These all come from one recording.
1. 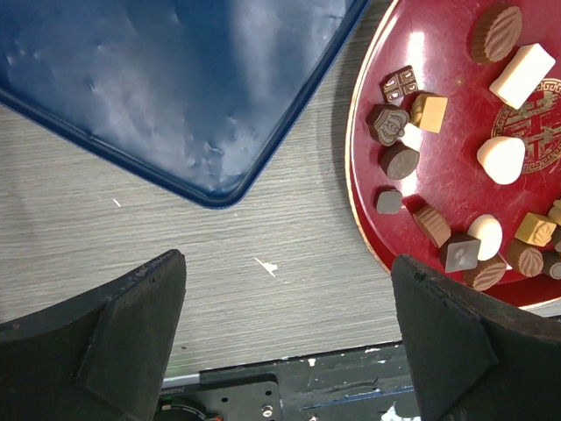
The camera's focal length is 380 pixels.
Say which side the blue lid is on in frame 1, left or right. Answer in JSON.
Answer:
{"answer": "left"}
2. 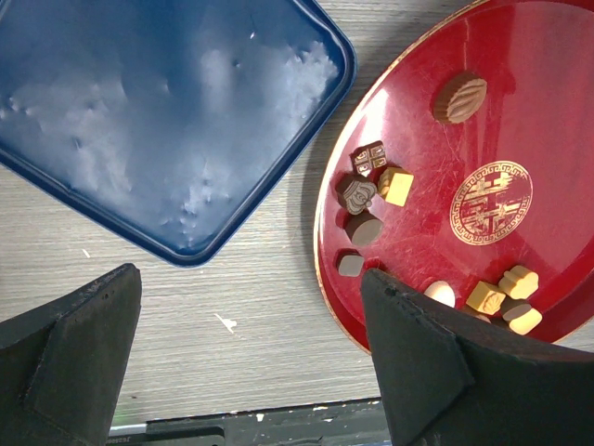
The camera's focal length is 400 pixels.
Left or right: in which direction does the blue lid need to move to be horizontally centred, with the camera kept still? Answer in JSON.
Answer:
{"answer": "right"}
